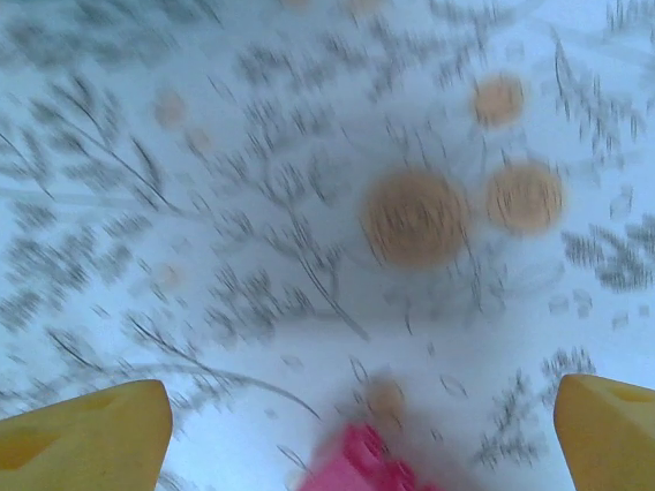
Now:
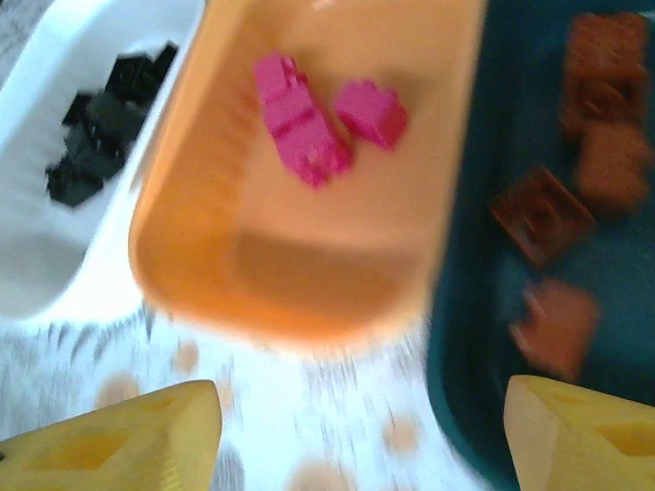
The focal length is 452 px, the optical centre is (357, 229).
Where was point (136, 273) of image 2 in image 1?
out of view
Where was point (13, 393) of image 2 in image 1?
out of view
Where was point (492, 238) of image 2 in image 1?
out of view
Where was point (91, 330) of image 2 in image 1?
out of view
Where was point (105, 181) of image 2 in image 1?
out of view
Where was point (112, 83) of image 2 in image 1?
out of view
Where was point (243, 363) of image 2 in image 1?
out of view
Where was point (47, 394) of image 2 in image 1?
out of view
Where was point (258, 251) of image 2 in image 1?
out of view
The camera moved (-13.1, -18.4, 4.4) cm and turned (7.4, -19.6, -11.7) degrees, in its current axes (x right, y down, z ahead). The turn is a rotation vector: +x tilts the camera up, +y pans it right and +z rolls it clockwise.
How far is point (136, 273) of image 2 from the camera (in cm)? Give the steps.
In image 1: out of view, so can't triangulate
Depth ≈ 22.0 cm
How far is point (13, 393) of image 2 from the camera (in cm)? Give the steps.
In image 1: out of view, so can't triangulate
Depth ≈ 31.5 cm
